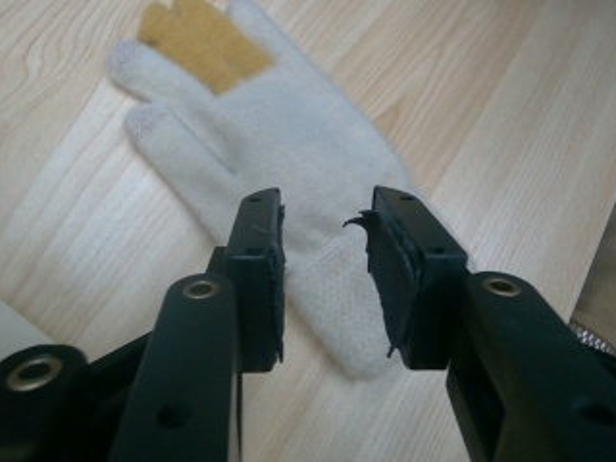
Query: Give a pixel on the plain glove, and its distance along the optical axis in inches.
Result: (x=276, y=145), 6.7 in
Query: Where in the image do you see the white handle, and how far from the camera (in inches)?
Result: No white handle visible
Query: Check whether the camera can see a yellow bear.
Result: No
